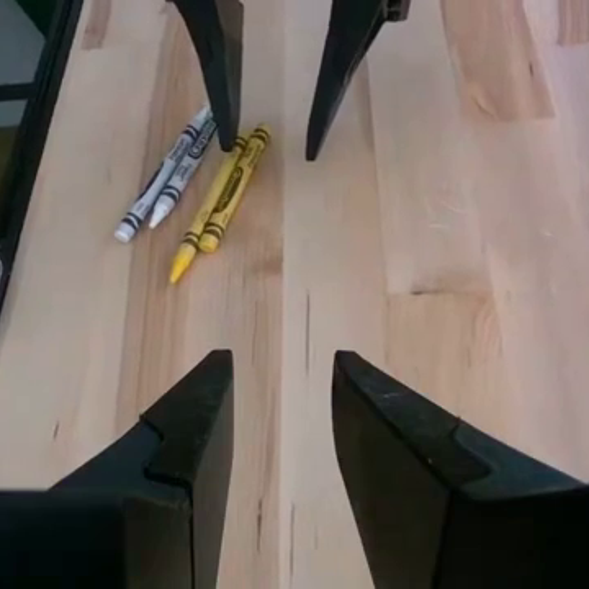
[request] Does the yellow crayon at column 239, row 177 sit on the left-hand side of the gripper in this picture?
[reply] yep
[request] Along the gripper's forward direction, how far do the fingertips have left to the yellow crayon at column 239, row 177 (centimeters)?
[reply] 17.3cm
